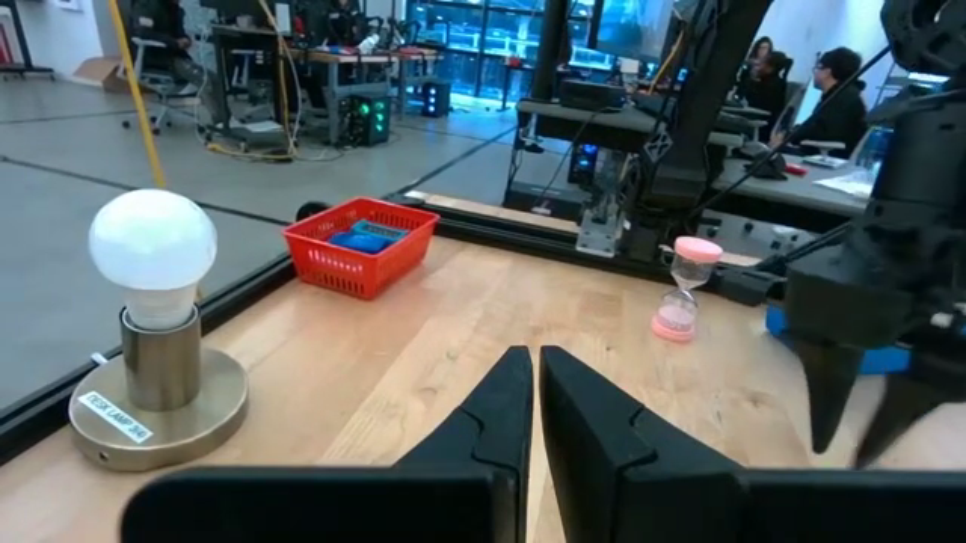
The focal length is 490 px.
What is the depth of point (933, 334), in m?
0.250
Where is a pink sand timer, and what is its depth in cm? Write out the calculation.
Location: (696, 251)
Edges: (668, 338), (701, 239)
Span in the image = sqrt((701 - 668)^2 + (338 - 239)^2) = 104 px
Real span: about 10.4 cm
Distance = focal length * real span / span in the image = 490 * 10.4 / 104 = 49.0 cm
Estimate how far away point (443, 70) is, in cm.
495.4
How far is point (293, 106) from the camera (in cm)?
407.1
